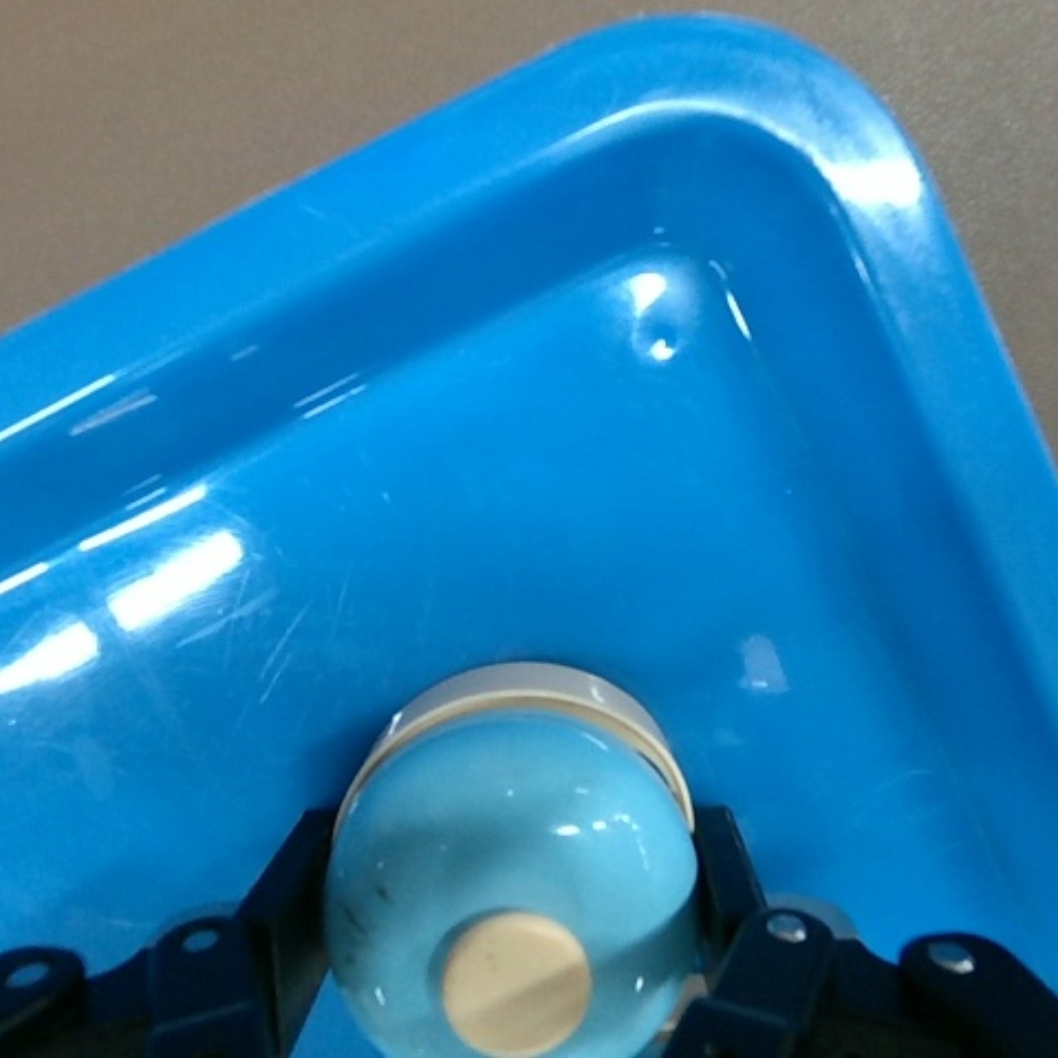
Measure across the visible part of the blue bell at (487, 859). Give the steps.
Actual size ≈ 5.5 cm
Edges: (329, 859), (697, 859)
Apparent size = 697 − 329 = 368 px
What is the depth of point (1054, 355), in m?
0.149
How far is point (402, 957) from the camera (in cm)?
11.6
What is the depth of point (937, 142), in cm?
14.5
